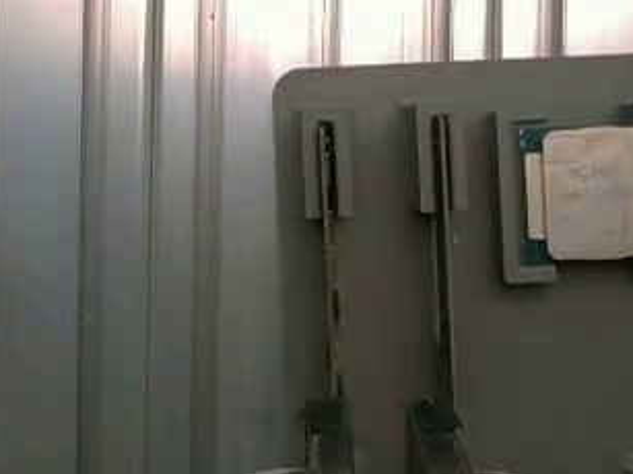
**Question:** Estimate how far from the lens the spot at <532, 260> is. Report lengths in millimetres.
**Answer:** 269 millimetres

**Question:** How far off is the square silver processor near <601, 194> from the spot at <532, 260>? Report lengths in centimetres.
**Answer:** 3.1 centimetres

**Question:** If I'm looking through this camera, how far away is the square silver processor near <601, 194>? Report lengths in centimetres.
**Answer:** 26.5 centimetres

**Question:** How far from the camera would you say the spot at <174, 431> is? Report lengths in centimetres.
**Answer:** 29.0 centimetres

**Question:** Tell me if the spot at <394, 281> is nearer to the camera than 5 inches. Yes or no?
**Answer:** no

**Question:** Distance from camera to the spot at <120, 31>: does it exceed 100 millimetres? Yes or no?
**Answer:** yes

